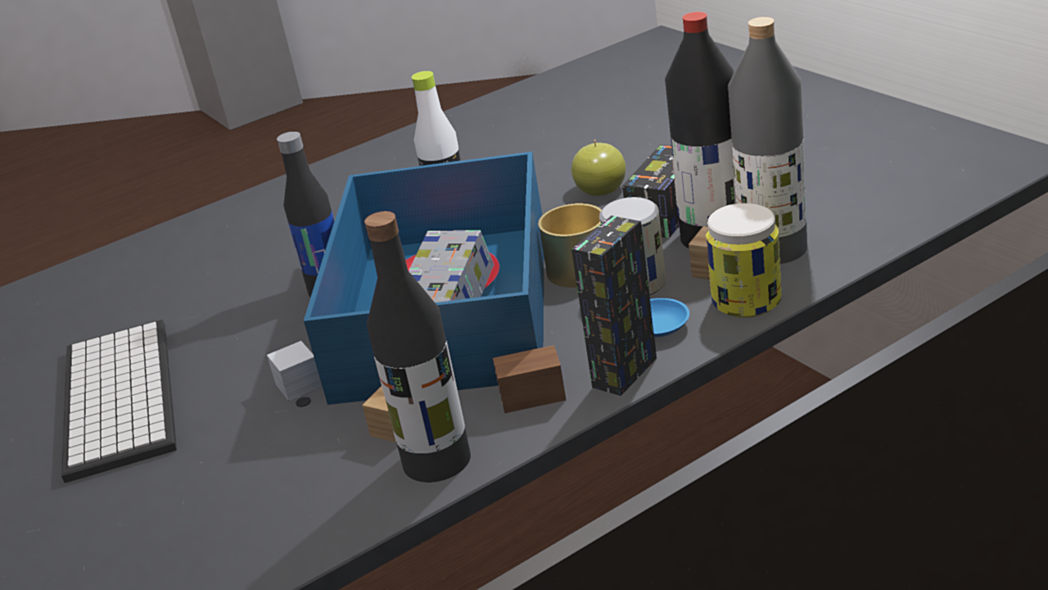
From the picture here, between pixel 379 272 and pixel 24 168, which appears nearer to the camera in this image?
pixel 379 272

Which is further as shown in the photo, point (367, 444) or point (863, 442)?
point (367, 444)

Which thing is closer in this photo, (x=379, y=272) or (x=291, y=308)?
(x=379, y=272)

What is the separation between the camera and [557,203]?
186.2 centimetres

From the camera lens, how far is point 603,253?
1338 millimetres

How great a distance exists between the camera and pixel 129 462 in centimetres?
145.8

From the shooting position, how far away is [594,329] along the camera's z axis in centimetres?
140.0

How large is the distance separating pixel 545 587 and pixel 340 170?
117.4 cm

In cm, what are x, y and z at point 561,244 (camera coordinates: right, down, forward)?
(4.8, -6.5, 161.9)

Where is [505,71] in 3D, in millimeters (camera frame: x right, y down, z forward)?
(-59, -718, 4051)

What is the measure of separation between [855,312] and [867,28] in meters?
0.552

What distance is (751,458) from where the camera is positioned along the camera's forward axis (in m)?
1.140

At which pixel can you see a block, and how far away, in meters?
(530,378), 1.417 meters

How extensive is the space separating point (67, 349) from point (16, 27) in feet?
9.265

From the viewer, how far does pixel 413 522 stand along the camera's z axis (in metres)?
1.298

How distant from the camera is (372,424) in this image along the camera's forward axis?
56.07 inches

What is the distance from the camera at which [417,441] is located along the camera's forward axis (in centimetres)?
132.1

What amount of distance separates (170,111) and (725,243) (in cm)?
314.9
